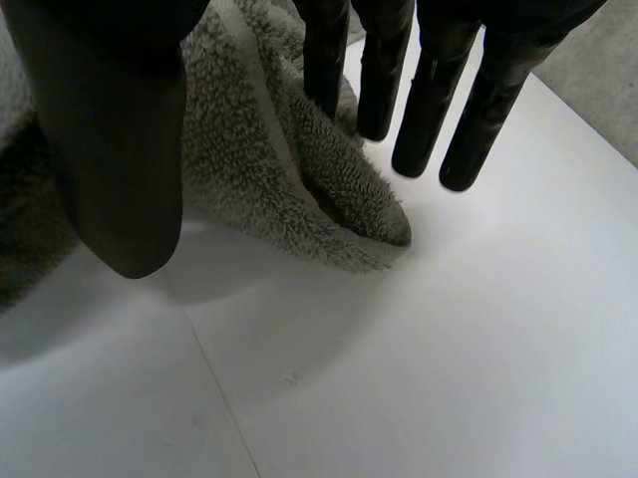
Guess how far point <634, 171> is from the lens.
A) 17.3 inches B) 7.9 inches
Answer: A)
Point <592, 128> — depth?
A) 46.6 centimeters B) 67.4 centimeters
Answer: A)
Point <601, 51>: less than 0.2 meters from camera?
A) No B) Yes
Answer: A)
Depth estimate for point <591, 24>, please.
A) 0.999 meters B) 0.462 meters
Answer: B)
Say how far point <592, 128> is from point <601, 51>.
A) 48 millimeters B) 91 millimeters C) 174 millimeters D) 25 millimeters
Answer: B)
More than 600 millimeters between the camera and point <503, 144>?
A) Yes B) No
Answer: B)
